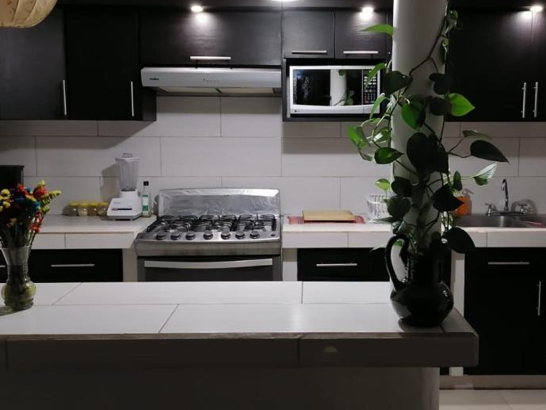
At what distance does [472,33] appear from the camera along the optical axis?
3.21m

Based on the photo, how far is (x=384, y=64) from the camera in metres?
1.52

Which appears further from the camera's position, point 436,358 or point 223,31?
point 223,31

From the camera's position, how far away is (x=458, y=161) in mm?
3682

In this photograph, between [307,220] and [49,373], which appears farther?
[307,220]

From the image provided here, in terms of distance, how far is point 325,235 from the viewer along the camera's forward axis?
10.3ft

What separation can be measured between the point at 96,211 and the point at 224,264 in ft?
3.38

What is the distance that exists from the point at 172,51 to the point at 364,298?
80.0 inches

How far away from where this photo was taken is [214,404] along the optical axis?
5.55 ft

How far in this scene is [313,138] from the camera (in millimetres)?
3654

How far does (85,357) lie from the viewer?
5.10ft

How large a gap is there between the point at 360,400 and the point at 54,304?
0.96 metres

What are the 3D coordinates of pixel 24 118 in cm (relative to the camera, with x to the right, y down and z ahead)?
(-136, -48, 323)

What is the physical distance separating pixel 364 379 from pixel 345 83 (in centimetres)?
197

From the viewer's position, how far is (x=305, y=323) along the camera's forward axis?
161 centimetres

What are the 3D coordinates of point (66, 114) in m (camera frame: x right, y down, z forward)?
(-1.16, -0.51, 3.28)

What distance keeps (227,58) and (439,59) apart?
189 cm

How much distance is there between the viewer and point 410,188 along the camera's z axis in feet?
4.85

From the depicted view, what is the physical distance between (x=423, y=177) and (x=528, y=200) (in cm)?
254

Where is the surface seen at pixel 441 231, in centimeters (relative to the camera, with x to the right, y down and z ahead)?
(53, 8, 177)

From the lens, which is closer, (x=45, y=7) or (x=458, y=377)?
(x=45, y=7)
